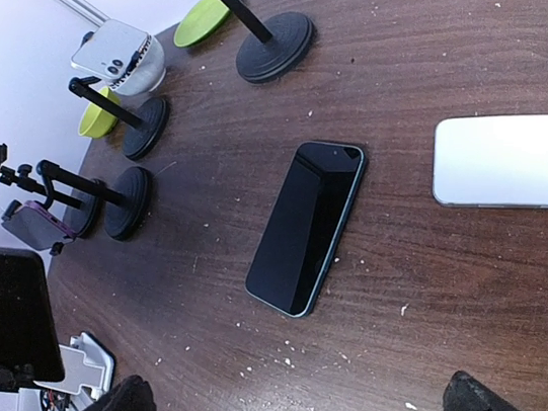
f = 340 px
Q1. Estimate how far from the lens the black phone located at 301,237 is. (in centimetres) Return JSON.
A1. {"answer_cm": 28.2}

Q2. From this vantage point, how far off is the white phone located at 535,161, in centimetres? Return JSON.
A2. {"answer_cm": 19.6}

